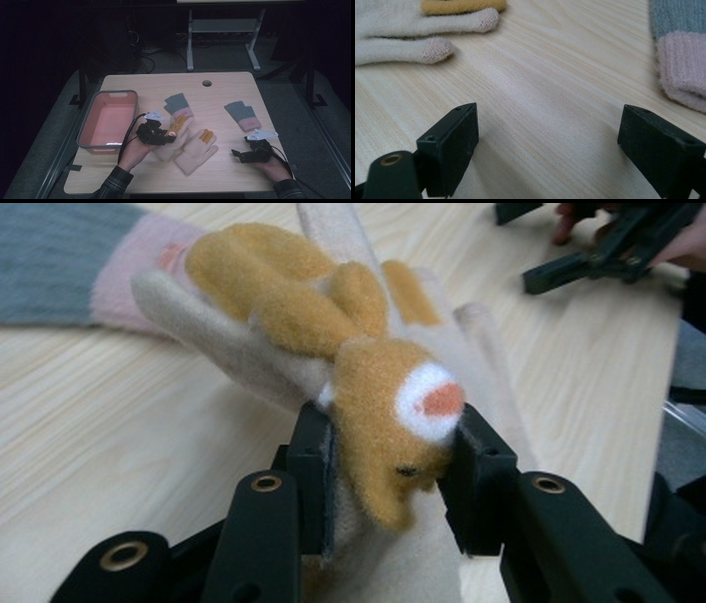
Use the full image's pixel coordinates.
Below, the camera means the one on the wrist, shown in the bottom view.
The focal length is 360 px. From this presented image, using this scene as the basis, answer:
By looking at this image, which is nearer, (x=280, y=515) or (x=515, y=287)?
(x=280, y=515)

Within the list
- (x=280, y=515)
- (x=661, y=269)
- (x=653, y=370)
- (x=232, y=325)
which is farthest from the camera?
(x=661, y=269)

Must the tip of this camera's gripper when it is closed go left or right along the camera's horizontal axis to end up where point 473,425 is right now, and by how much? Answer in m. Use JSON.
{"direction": "right", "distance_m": 0.019}

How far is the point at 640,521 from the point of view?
0.719 ft

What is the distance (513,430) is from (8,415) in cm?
26.1

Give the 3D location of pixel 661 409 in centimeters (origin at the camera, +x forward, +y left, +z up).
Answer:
(26.7, -23.0, -0.4)

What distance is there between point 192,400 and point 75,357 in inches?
2.45

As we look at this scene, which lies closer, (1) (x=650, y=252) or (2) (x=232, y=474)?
(2) (x=232, y=474)

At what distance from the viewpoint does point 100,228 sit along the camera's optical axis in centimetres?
20.9

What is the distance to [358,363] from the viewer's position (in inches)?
3.56

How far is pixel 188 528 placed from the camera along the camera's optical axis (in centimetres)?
16.2

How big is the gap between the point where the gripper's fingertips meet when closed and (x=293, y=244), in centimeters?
6.7

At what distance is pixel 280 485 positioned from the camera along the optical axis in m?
0.07

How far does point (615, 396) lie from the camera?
26.1cm

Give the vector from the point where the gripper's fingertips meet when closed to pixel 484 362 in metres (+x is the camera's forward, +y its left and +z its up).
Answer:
(0.129, -0.078, 0.035)

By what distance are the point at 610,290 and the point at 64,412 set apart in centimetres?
40.9

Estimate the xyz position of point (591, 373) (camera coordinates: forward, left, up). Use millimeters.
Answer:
(266, -177, 22)

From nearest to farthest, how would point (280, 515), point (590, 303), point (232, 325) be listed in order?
point (280, 515) → point (232, 325) → point (590, 303)

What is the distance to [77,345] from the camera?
18.6cm

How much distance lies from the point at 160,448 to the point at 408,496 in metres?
0.13

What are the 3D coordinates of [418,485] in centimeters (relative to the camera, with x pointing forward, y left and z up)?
(9.2, -1.7, -2.1)

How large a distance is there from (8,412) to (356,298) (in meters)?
0.17

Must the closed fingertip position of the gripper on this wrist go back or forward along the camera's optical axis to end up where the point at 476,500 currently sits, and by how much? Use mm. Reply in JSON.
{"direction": "back", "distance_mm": 37}

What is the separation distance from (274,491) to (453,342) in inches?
7.72

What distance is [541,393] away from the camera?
246 millimetres

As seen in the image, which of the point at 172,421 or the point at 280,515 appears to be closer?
the point at 280,515

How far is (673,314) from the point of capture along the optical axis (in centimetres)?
32.5
